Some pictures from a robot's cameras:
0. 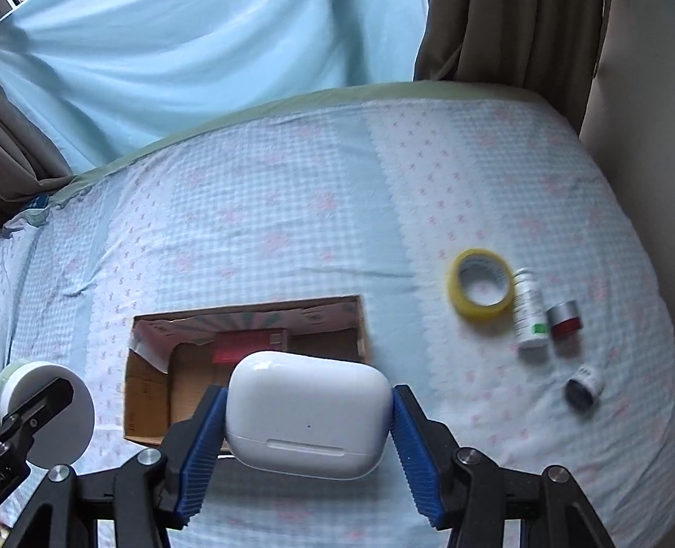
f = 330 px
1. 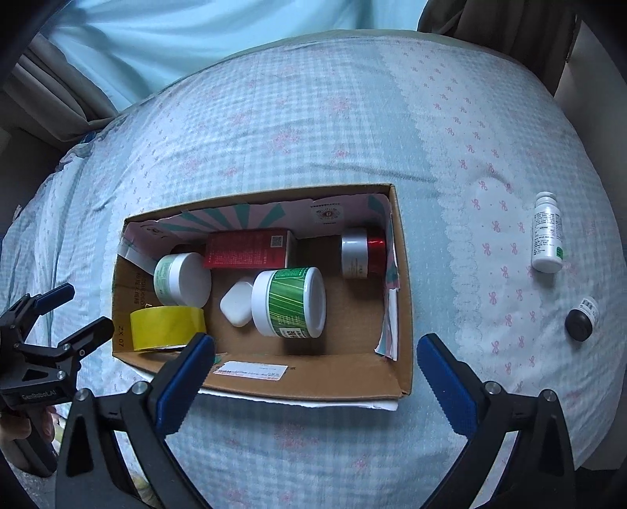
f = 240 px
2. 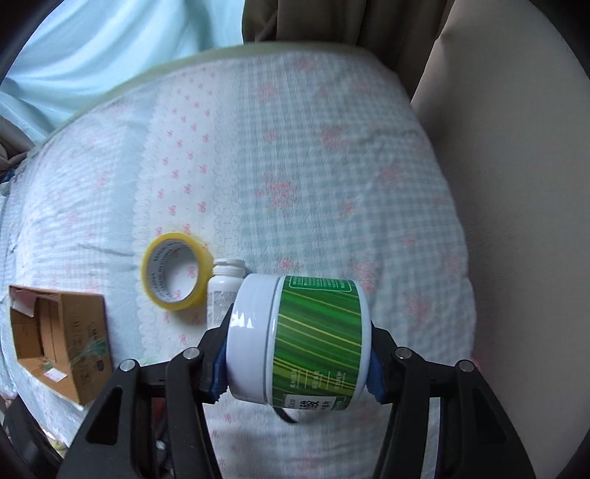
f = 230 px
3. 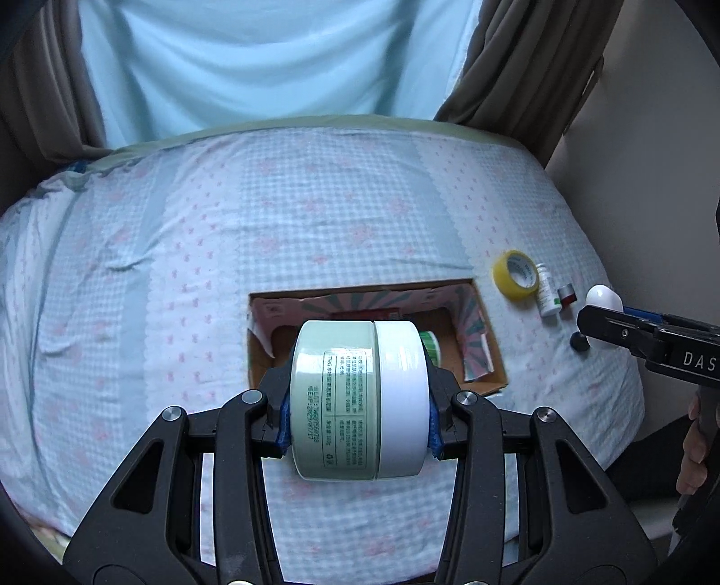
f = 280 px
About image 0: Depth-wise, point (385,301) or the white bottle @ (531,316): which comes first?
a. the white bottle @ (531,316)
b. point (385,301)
a
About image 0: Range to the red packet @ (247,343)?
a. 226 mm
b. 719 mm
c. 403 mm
c
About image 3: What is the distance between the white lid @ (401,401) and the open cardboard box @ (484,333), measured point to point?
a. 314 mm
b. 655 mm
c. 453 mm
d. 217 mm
a
